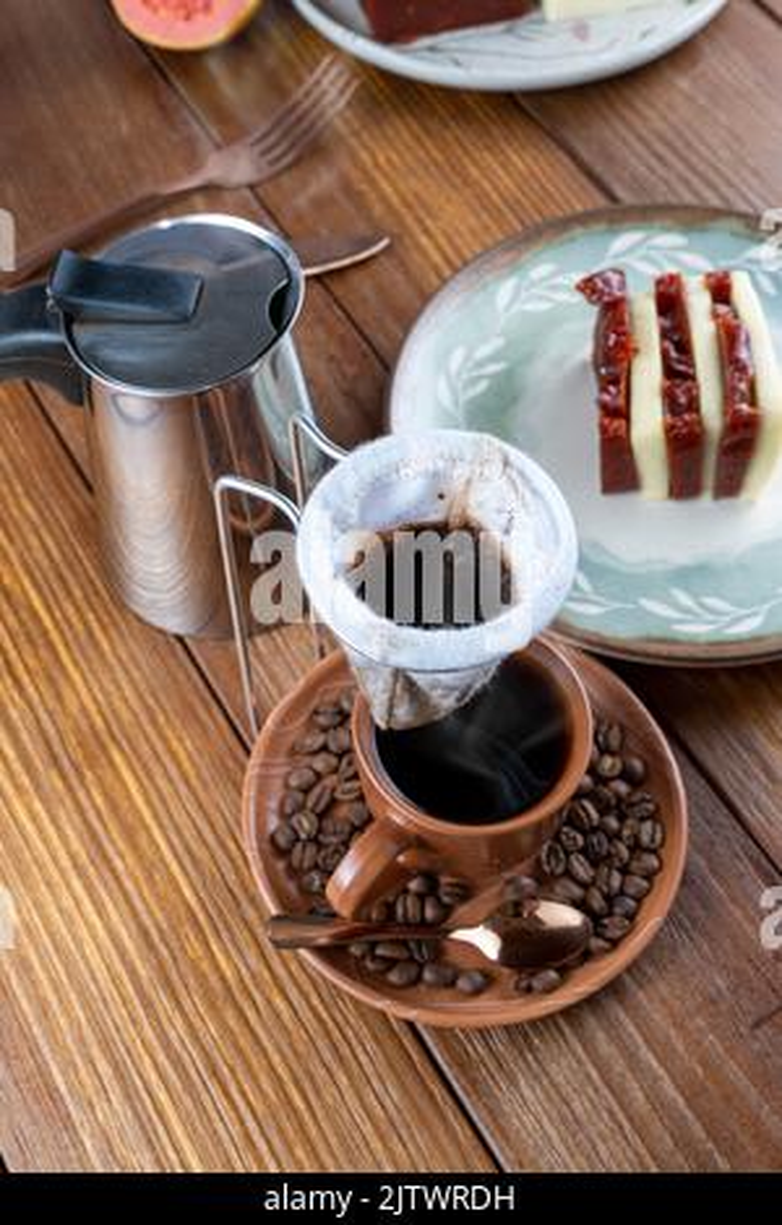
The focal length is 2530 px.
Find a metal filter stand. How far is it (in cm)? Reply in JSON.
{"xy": [293, 519], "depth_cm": 80.4}
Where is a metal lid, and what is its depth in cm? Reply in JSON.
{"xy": [217, 316], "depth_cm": 84.7}
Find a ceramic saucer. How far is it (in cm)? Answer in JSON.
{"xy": [501, 981], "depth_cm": 82.2}
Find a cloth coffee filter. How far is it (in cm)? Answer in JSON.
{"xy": [434, 499], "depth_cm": 77.9}
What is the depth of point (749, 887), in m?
0.857
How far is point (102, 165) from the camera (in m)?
1.068
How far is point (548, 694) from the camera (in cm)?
80.8
